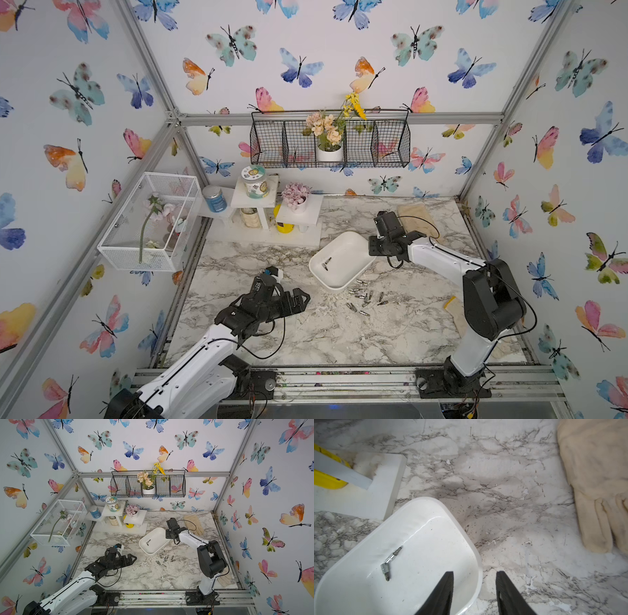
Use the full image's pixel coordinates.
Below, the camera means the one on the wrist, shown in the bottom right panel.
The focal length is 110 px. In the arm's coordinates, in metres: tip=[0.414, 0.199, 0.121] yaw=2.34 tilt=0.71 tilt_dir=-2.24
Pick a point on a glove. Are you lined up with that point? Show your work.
Glove: at (594, 486)
Going straight down, the gripper lands at: (479, 561)
Gap right in the image ≈ 0.202 m
Gap up in the image ≈ 0.119 m
Image right, in the arm's axes = (cos(yaw), sin(yaw)) = (cos(2.34), sin(2.34)) = (-0.696, 0.718)
Image up, in the arm's axes = (-sin(yaw), cos(yaw)) = (-0.718, -0.696)
Move = gap right * image right + gap up * image up = 0.202 * (-0.696, 0.718) + 0.119 * (-0.718, -0.696) = (-0.226, 0.062) m
New position = tip + move = (0.414, 0.199) + (-0.226, 0.062) = (0.188, 0.261) m
Length of the move = sqrt((-0.226)^2 + 0.062^2) = 0.234 m
Lined up (within 0.02 m)? 0.234 >= 0.02, so no
